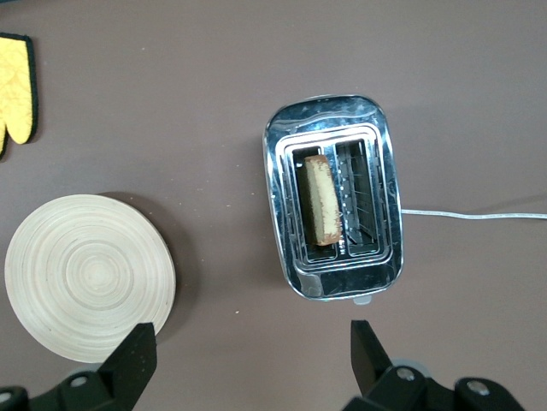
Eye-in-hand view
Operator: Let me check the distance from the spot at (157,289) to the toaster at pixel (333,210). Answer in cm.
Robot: 38.5
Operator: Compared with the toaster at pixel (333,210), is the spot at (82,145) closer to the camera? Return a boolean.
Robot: False
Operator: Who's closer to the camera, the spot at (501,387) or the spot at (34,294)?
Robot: spot at (501,387)
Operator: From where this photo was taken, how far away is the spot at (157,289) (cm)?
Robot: 58.6
